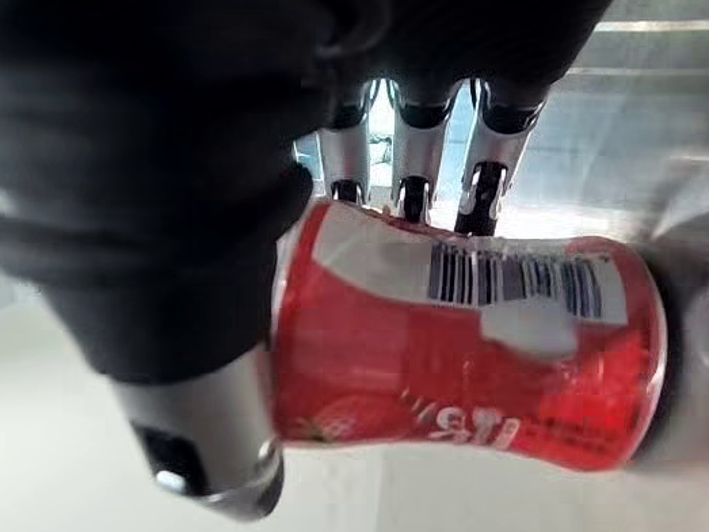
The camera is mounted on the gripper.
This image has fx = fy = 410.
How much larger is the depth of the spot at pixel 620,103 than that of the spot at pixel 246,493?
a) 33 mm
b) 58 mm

b

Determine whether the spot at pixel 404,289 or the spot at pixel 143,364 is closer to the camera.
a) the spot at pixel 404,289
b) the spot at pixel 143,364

b

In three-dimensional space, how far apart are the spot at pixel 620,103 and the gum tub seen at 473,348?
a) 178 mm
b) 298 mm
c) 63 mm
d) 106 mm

d

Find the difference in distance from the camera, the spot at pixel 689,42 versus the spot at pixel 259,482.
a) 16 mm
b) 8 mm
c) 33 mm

c

